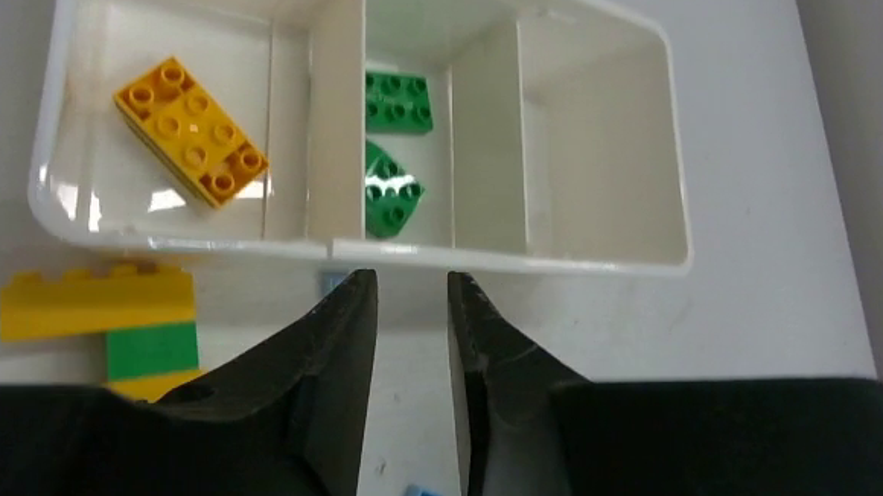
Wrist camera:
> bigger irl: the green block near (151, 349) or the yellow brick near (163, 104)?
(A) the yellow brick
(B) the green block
(A) the yellow brick
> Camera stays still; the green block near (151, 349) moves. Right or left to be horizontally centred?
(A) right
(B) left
(A) right
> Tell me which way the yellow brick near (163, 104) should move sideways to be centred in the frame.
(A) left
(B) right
(B) right
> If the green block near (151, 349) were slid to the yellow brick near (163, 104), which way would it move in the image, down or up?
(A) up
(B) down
(A) up
